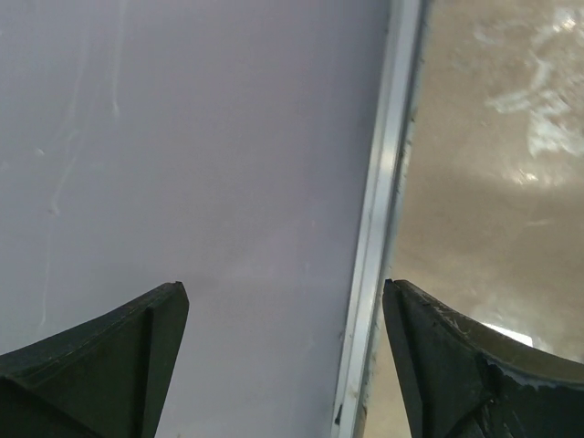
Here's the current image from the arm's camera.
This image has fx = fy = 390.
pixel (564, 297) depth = 15.4 cm.
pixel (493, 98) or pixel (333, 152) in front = Pixel (493, 98).
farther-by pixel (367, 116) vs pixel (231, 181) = 4.0 cm.
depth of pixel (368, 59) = 19.7 cm.
